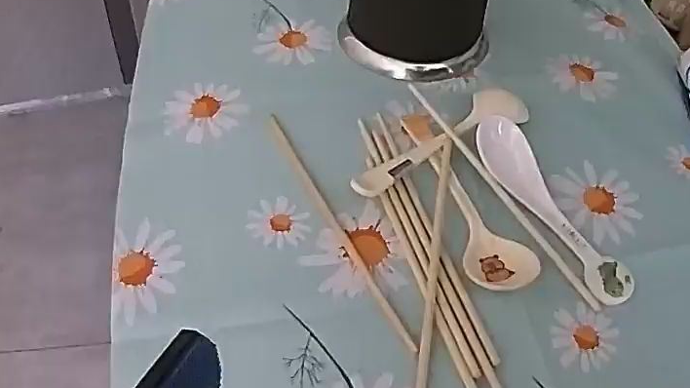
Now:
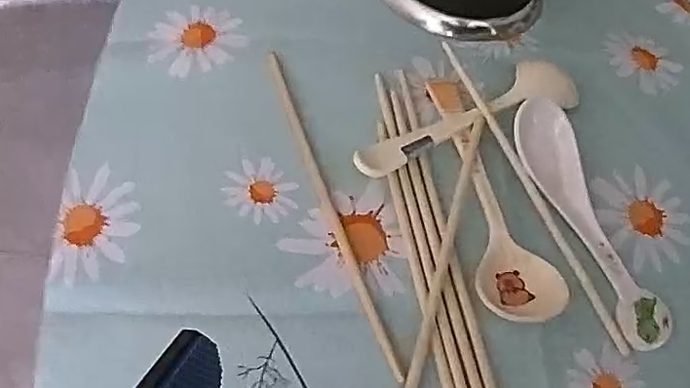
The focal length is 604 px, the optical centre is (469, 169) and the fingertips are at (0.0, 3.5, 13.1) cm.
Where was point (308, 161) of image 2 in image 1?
[314, 194]
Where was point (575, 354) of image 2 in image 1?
[555, 314]
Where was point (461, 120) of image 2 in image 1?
[433, 144]
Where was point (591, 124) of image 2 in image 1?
[541, 132]
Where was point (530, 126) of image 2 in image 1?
[490, 140]
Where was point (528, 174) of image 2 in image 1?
[494, 178]
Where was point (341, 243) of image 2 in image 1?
[351, 253]
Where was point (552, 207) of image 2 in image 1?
[517, 201]
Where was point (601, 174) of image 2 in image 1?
[556, 171]
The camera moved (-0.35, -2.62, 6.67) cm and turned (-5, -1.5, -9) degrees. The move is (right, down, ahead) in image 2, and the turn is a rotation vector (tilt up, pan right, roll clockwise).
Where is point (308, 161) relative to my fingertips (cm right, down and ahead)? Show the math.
Match in image 1: (314, 194)
Lens distortion: small
Corrected for the turn = (314, 194) rotated by (5, 1.5, 9) degrees = (333, 118)
Disparity in y = 118 - 161 = -43 px
Pixels from centre = 118 - 169 = -51 px
Depth = (focal length × move down - pixels from centre × move ahead) / disparity = (604 × (-2.62) - (-51) × 6.67) / (-43) = (-1582.48 - (-340.17)) / (-43) = -1242.31 / (-43) = 28.9 cm
Right of the camera ≈ -7.9 cm
Down from the camera ≈ -0.4 cm
Offset = (right, down, depth) - fingertips = (-7.9, -0.4, 28.9) - (0.0, 3.5, 13.1) = (-7.9, -3.9, 15.8) cm
If I closed now, would that point be between the fingertips? no
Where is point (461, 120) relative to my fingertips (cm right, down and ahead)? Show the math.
Match in image 1: (433, 144)
Lens distortion: small
Corrected for the turn = (433, 144) rotated by (5, 1.5, 9) degrees = (457, 87)
Disparity in y = 87 - 120 = -33 px
Pixels from centre = 87 - 169 = -82 px
Depth = (focal length × move down - pixels from centre × move ahead) / disparity = (604 × (-2.62) - (-82) × 6.67) / (-33) = (-1582.48 - (-546.94)) / (-33) = -1035.54 / (-33) = 31.4 cm
Right of the camera = (x - centre x) × depth / focal length = (461 - 469) × 31.4 / 604 = -0.4 cm
Down from the camera = (y - centre y) × depth / focal length = (120 - 169) × 31.4 / 604 = -2.5 cm
Offset = (right, down, depth) - fingertips = (-0.4, -2.5, 31.4) - (0.0, 3.5, 13.1) = (-0.4, -6.0, 18.3) cm
If I closed now, would that point be between the fingertips? no
